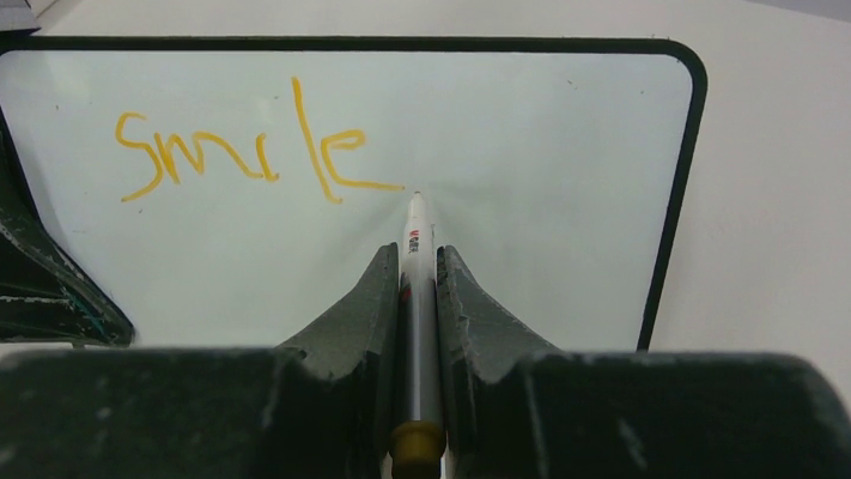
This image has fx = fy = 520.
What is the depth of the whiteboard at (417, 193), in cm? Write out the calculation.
Actual size: about 29.9 cm
Edges: (29, 191), (680, 195)
Apparent size = sqrt((680 - 29)^2 + (195 - 191)^2) = 651 px
Distance = focal length * actual size / apparent size = 520 * 29.9 / 651 = 23.9 cm
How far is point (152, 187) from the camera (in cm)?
23.5
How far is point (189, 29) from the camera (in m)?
0.481
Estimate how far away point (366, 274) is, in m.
0.118
